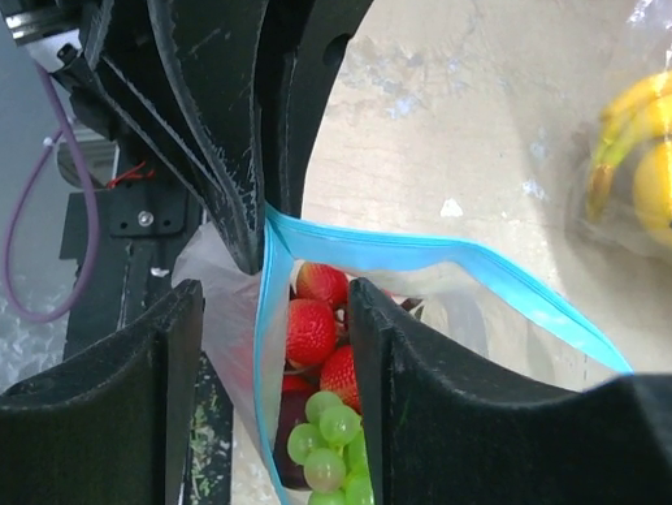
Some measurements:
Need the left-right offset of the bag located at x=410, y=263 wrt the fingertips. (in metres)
Right by 0.043 m.

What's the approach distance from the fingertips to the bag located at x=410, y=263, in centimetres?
1.3 cm.

